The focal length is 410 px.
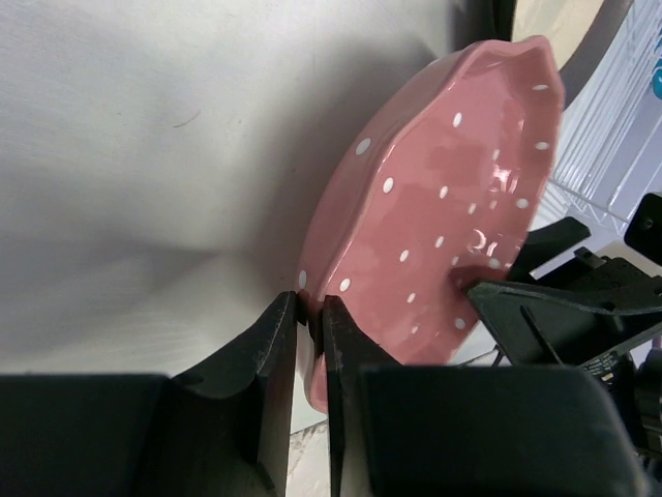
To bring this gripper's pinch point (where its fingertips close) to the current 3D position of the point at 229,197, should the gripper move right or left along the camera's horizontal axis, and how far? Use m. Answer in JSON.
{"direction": "left", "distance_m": 0.031}

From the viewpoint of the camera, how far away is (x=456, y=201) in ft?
0.692

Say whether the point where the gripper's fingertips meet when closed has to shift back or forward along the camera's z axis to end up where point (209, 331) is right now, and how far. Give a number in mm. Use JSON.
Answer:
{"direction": "forward", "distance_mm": 27}

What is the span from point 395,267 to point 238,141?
9.6 centimetres

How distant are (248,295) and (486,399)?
16.0cm

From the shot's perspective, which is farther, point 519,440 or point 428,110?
point 428,110

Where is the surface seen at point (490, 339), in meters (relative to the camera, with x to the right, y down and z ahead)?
(0.228, 0.116, 0.559)

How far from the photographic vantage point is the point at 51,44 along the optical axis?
9.4 centimetres

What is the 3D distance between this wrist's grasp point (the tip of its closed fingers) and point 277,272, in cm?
4.8

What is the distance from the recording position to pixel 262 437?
0.067 metres

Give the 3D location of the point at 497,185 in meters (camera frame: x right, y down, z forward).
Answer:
(0.098, -0.040, 0.231)

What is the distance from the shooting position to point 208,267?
0.160m

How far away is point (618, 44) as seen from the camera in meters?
0.441

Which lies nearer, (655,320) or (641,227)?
(655,320)

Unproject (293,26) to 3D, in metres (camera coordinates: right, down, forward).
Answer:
(-0.012, -0.079, 0.139)

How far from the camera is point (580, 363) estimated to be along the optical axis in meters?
0.237

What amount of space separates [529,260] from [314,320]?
207mm

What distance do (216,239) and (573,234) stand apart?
0.253 m

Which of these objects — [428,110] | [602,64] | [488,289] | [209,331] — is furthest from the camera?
[602,64]

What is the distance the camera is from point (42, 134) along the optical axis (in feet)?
0.330

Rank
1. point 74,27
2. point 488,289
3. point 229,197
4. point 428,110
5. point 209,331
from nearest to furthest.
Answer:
point 74,27, point 428,110, point 229,197, point 209,331, point 488,289

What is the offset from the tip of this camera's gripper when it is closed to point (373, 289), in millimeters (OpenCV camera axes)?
(28, -1, 41)

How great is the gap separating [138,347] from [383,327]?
11.8 cm

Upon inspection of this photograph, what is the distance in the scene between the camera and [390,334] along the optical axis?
221 mm

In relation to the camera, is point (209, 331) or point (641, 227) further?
point (641, 227)

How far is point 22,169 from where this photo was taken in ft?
0.331

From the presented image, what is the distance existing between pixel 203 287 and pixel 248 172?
0.049 metres
